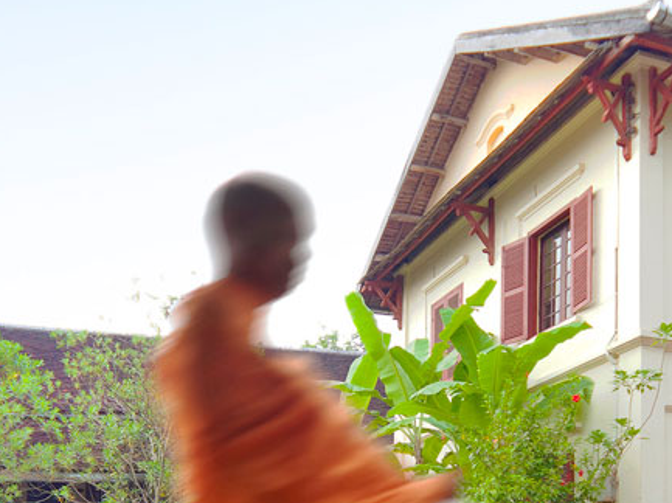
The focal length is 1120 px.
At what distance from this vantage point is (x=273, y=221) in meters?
2.78

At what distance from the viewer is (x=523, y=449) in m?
11.9

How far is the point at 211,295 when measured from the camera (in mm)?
2658

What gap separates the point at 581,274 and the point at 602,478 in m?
2.88

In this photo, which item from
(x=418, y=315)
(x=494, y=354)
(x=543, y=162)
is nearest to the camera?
(x=494, y=354)

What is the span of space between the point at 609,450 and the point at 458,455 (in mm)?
1734

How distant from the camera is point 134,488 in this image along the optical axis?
16.8 meters

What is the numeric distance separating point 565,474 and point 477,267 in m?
6.00

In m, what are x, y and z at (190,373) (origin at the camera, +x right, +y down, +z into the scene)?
(-0.33, 0.28, 2.59)

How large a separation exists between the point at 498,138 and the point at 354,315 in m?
5.26

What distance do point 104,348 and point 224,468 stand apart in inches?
638

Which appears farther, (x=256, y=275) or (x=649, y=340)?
(x=649, y=340)

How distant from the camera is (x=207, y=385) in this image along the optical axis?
258cm

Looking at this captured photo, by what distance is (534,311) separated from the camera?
15481mm

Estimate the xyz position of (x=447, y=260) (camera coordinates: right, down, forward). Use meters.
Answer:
(1.98, 0.15, 19.70)

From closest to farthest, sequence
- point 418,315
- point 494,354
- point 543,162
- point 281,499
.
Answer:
point 281,499
point 494,354
point 543,162
point 418,315

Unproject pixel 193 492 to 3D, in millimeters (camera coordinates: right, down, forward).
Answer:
(-320, 547, 2557)

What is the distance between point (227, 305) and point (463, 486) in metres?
9.46

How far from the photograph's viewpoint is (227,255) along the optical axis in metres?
2.76

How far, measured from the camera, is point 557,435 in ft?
41.1

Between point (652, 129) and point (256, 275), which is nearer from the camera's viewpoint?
point (256, 275)

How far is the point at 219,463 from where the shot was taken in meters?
2.52

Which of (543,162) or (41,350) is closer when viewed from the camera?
(543,162)
